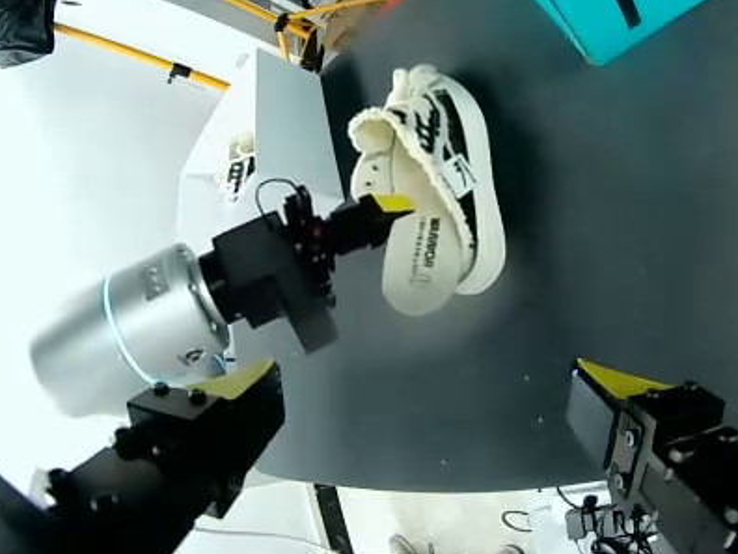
What is the depth value of the spot at (330, 32) in cm?

203.1

What is the depth value of the spot at (653, 92) in cm?

24.2

What is the depth value of the spot at (368, 181) in cm?

37.6

What is the depth value of the spot at (198, 347) in cm?

28.4

What is the depth value of the spot at (269, 90) in cm?

53.6

What is the depth value of the spot at (278, 43) in cm?

202.0

depth of the spot at (317, 269)
In cm, please.

33.4

What's the as-the-crow-flies distance from the spot at (278, 43) to the spot at (198, 347) in cm?

229.1

